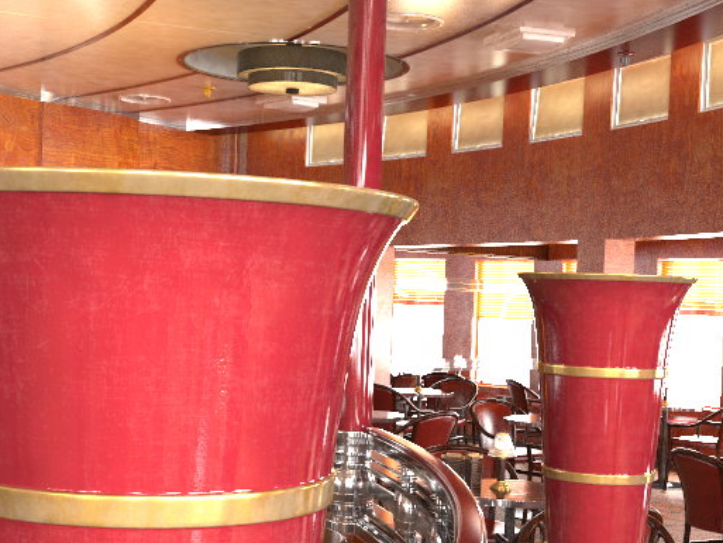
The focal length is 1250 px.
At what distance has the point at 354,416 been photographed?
6615 millimetres

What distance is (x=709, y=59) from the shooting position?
8320 millimetres

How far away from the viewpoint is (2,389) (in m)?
0.78

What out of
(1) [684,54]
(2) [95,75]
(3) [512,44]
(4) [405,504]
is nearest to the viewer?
(4) [405,504]

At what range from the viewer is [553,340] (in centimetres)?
270

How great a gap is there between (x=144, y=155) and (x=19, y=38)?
3564 mm

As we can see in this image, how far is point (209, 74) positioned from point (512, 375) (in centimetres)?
538

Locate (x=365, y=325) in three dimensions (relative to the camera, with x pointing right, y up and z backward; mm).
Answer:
(21, -286, -6639)

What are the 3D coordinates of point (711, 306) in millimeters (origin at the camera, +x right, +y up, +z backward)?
(3322, -343, -12054)

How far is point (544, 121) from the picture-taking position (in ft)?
32.8

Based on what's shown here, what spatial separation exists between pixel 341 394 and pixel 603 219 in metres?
8.57

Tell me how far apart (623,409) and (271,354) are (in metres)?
1.96

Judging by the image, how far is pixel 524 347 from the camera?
1342 cm

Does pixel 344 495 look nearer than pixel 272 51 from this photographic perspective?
Yes

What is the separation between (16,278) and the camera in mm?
757

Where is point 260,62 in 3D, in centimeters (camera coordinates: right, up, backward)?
(-70, 143, -867)

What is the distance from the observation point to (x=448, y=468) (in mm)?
5108

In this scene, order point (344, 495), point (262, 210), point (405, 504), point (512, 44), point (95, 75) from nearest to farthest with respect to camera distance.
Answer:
point (262, 210), point (405, 504), point (344, 495), point (512, 44), point (95, 75)

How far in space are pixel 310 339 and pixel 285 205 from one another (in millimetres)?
103

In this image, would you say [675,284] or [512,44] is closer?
[675,284]

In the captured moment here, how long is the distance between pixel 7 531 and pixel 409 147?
1073cm

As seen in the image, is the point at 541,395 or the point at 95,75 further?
the point at 95,75

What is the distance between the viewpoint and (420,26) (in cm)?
771
